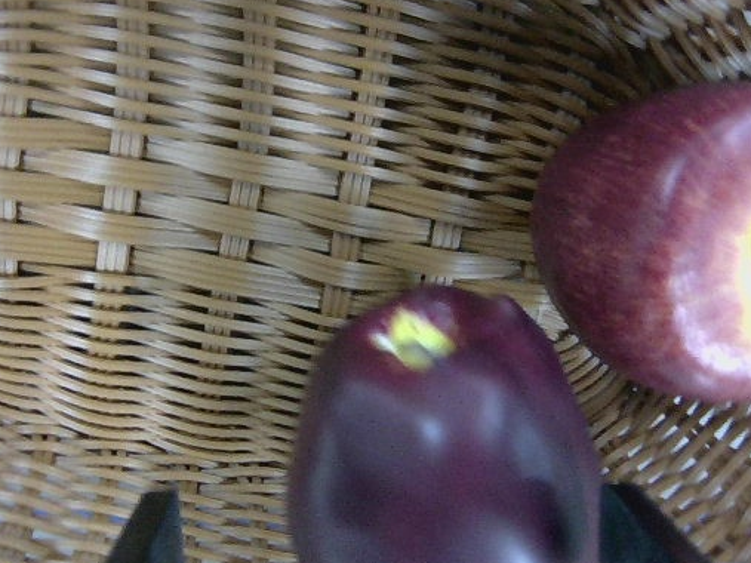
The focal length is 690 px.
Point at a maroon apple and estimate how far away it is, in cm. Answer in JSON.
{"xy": [445, 471], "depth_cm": 15.2}
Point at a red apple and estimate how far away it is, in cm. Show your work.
Position in the image: (668, 208)
Endpoints: (668, 92), (668, 391)
Apparent size = 391 - 92 = 299 px
Physical size ≈ 7.0 cm
Distance = focal length · physical size / apparent size = 690 · 7.0 / 299 = 16.2 cm
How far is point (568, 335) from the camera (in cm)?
21.8
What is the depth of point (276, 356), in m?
0.210
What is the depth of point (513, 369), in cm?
16.0
